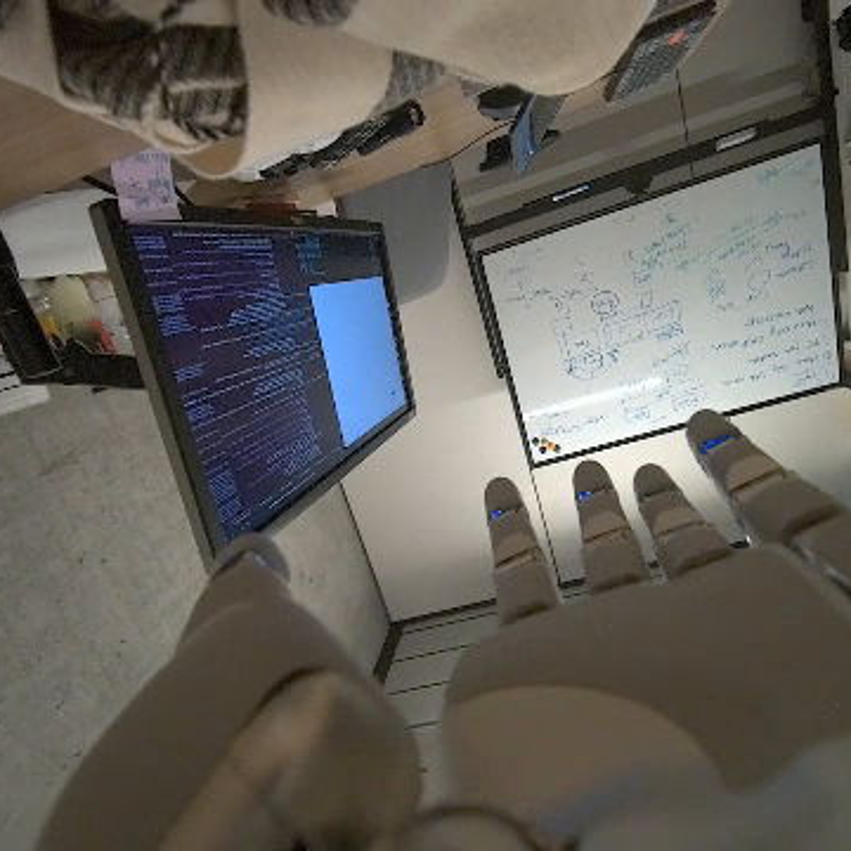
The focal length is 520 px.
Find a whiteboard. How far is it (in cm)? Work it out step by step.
Location: (665, 310)
Edges: (507, 351), (829, 263)
Apparent size = sqrt((829 - 507)**2 + (351 - 263)**2) = 334 px
Physical size ~ 113.5 cm
Distance = focal length * physical size / apparent size = 520 * 113.5 / 334 = 176.7 cm
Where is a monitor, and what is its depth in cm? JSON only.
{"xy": [256, 299], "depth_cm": 68.7}
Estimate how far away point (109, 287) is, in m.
1.152
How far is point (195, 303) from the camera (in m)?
0.587
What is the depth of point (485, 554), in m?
2.523
